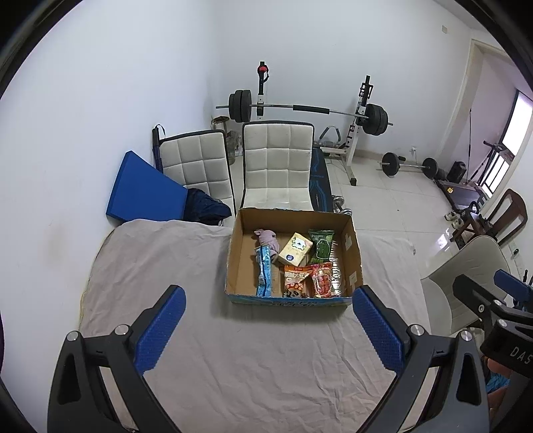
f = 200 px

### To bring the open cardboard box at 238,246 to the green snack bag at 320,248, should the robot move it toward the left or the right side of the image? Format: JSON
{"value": "right"}

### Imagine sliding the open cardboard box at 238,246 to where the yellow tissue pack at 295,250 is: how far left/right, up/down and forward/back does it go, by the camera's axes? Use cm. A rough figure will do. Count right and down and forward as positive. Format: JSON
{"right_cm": 18, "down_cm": 1, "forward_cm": -2}

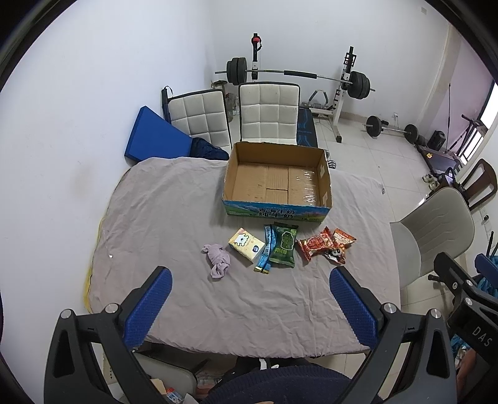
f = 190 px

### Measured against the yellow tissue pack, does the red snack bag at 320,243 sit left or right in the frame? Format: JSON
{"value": "right"}

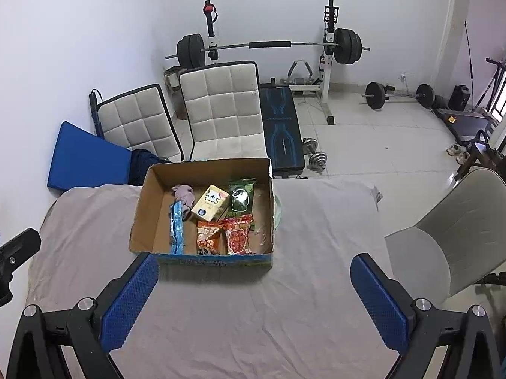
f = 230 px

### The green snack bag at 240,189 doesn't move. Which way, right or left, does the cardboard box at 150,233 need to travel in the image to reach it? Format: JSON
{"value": "right"}

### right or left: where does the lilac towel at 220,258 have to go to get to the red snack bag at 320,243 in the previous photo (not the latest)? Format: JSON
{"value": "right"}

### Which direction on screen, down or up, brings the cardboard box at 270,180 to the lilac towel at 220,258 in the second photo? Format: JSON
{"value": "down"}

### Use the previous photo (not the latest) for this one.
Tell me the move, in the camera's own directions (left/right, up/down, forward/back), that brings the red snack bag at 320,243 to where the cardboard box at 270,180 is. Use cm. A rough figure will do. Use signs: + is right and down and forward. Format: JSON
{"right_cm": -15, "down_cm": -21, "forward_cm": 14}

